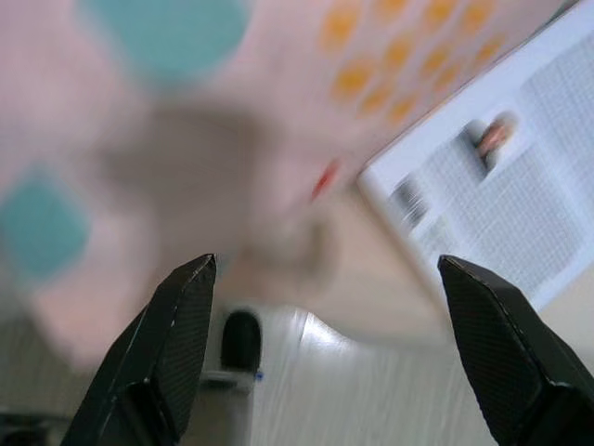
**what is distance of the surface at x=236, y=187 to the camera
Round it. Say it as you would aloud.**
Sixteen centimetres

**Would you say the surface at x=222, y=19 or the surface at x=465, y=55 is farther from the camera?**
The surface at x=465, y=55

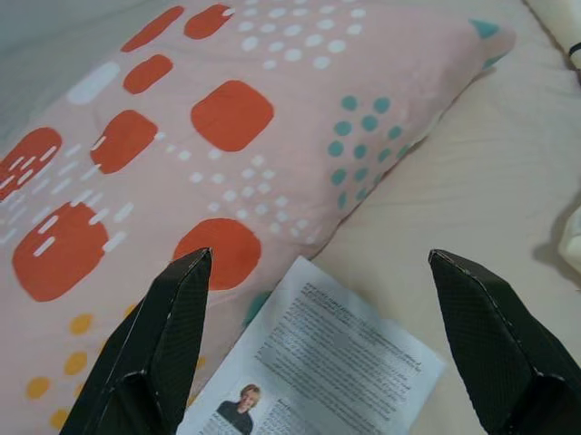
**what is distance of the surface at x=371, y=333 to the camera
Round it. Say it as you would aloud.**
Thirty centimetres

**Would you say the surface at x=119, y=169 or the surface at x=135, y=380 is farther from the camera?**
The surface at x=119, y=169

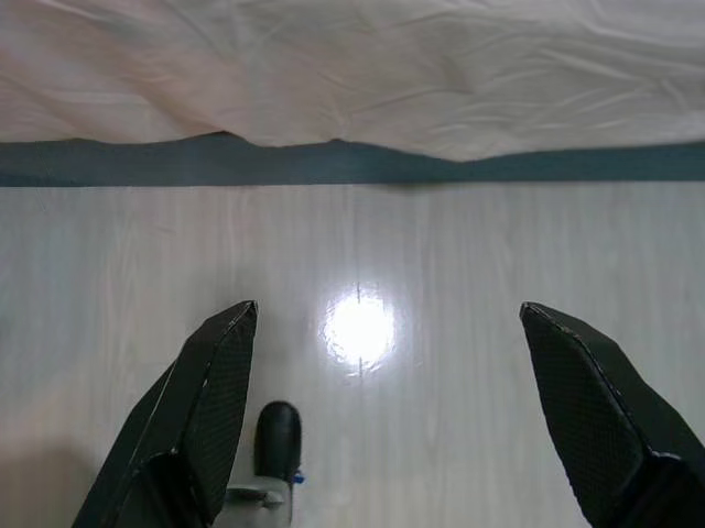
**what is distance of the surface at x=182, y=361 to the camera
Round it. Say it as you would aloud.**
Eight centimetres

